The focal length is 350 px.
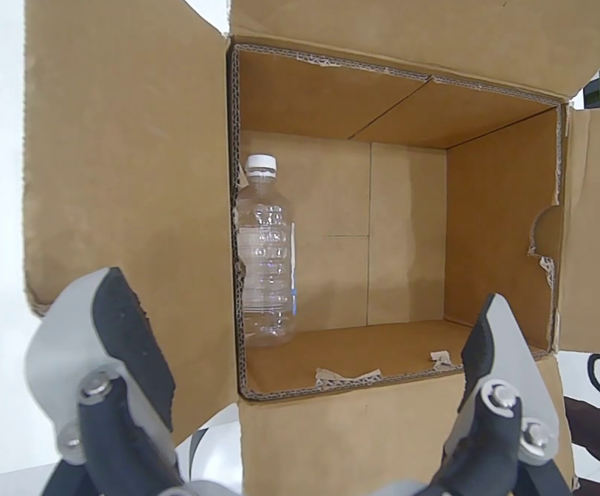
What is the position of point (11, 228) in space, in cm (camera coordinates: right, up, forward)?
(-26.6, 1.9, 32.1)

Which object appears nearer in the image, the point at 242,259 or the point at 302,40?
the point at 302,40

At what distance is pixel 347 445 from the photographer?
0.23 meters

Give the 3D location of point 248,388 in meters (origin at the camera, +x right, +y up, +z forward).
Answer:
(-0.035, -0.095, 0.231)

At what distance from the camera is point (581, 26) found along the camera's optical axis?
24.8 centimetres

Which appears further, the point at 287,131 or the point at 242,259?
the point at 287,131

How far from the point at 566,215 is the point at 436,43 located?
0.649 feet

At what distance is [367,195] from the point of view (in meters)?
0.43

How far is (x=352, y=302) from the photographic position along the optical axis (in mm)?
422

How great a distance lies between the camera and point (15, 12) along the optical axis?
0.32 m

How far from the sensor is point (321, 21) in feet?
0.76

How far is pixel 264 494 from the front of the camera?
0.21m

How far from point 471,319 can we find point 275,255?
0.26 m

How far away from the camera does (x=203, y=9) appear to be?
375 mm

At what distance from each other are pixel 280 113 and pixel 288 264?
0.14 m

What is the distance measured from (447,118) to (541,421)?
338mm

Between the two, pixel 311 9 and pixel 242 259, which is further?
pixel 242 259
